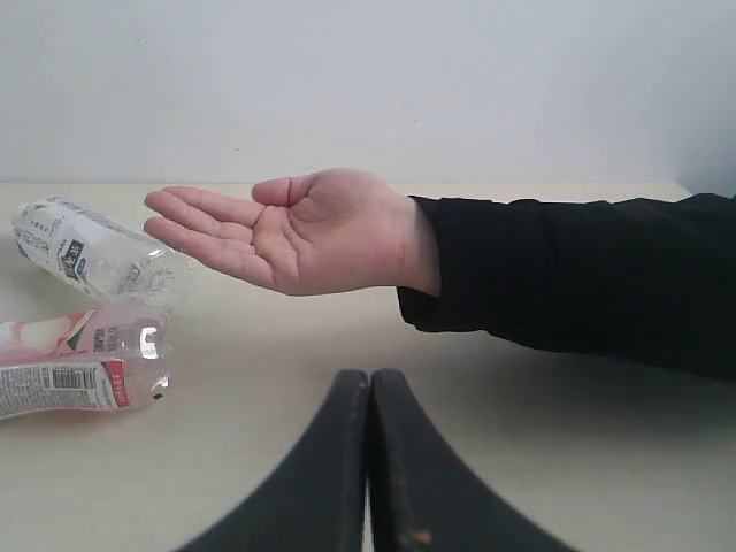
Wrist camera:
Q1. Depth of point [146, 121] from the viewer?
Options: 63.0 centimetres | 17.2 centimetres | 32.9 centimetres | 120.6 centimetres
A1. 63.0 centimetres

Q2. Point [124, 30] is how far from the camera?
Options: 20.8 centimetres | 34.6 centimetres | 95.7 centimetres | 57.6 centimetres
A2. 57.6 centimetres

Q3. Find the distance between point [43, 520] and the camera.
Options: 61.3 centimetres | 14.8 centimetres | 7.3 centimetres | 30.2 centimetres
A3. 30.2 centimetres

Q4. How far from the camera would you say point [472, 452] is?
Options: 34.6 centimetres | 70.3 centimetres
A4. 34.6 centimetres

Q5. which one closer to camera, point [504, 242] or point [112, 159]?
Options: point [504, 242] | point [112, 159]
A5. point [504, 242]

